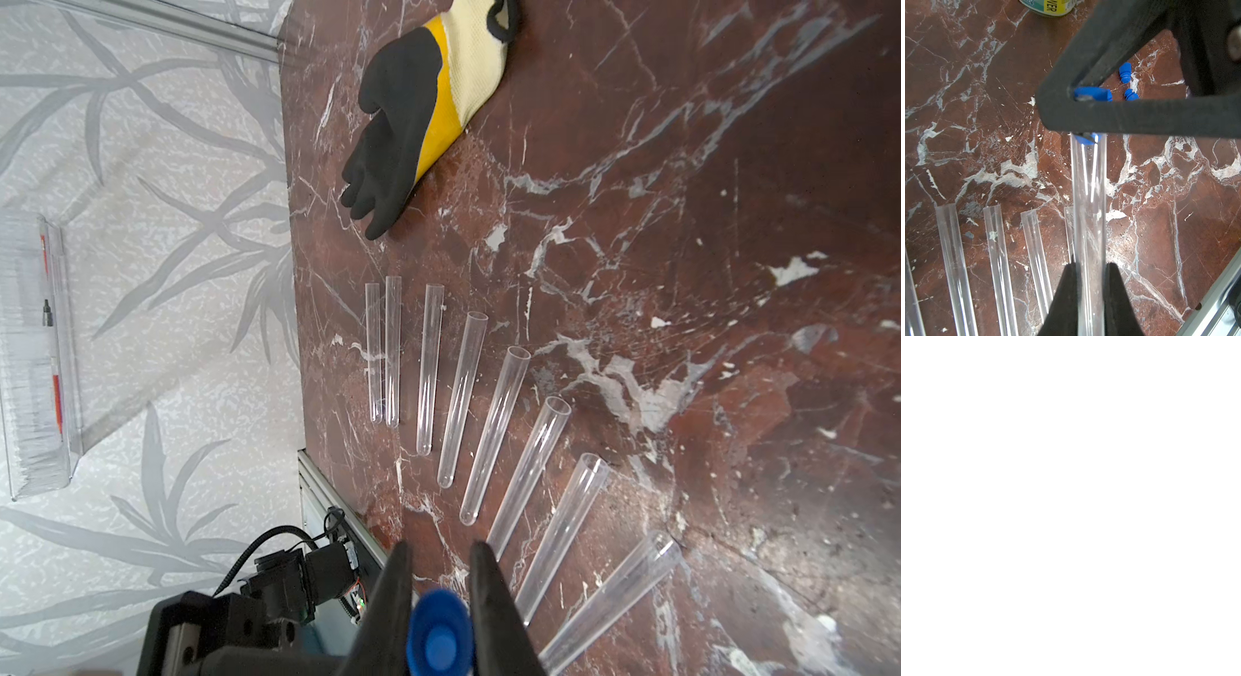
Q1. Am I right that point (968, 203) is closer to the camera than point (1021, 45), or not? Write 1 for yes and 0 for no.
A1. 1

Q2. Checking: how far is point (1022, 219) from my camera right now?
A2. 0.204 metres

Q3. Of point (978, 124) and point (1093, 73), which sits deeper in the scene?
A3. Point (978, 124)

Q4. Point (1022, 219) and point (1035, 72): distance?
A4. 0.159 metres

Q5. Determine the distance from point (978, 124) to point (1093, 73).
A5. 0.178 metres

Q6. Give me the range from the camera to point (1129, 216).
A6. 0.225 metres

